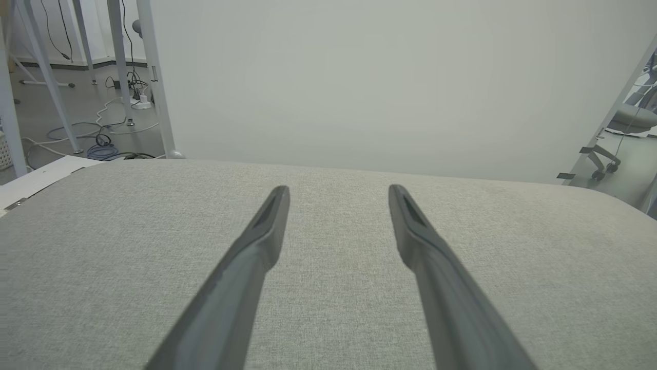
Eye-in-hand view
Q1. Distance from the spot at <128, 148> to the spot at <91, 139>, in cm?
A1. Approximately 20.2cm

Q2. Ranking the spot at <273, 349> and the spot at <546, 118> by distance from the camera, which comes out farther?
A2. The spot at <546, 118>

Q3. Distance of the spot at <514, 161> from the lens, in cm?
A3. Approximately 71.7cm

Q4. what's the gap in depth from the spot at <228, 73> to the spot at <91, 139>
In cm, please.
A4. Approximately 59.8cm

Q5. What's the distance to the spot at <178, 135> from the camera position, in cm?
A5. Approximately 64.9cm

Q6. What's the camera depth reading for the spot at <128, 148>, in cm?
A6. Approximately 116.1cm

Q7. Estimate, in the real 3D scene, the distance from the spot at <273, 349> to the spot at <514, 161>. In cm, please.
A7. Approximately 81.2cm

